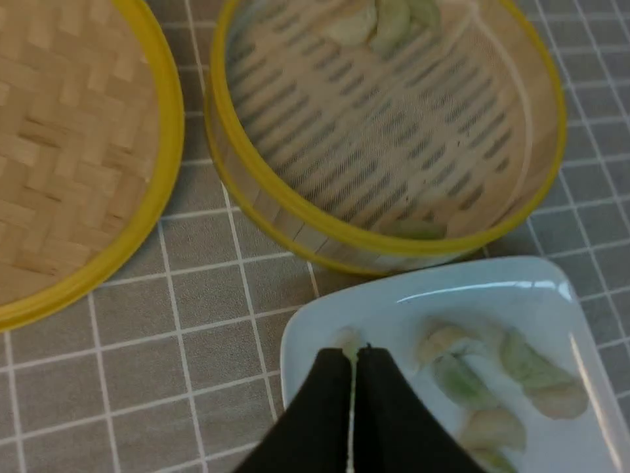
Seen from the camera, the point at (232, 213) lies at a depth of 41.5 centimetres.
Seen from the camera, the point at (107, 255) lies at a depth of 36.9 centimetres.
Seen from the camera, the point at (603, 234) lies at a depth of 48.8 centimetres.
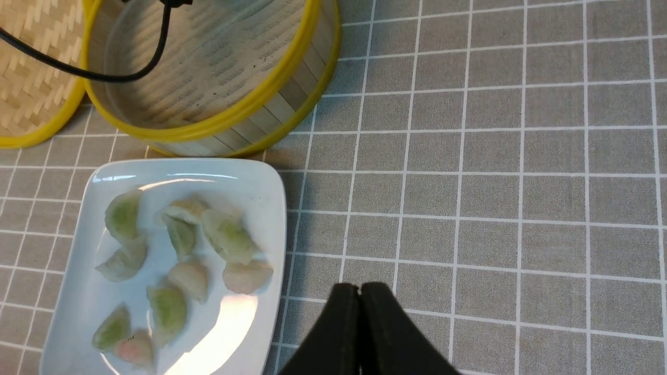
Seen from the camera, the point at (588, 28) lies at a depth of 39.9 centimetres.
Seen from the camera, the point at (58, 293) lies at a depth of 49.5 centimetres.
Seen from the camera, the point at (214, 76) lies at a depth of 47.5 centimetres.
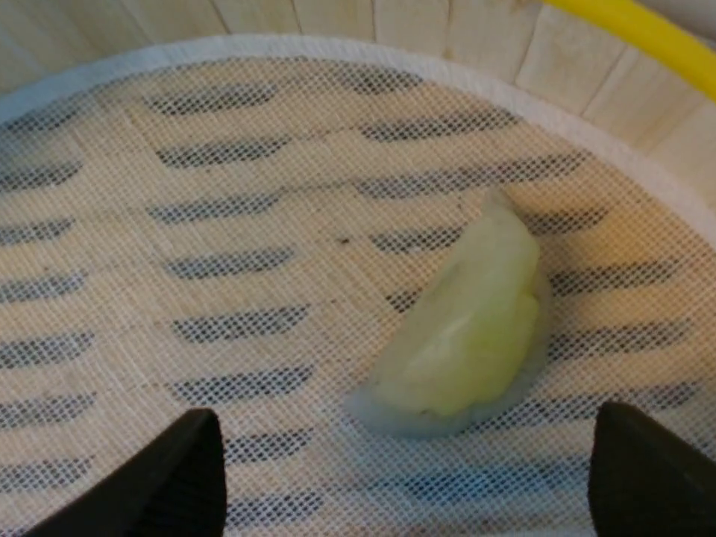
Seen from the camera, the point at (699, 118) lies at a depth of 12.9 centimetres.
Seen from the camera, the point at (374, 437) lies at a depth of 15.4 centimetres.
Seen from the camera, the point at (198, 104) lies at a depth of 17.5 centimetres.
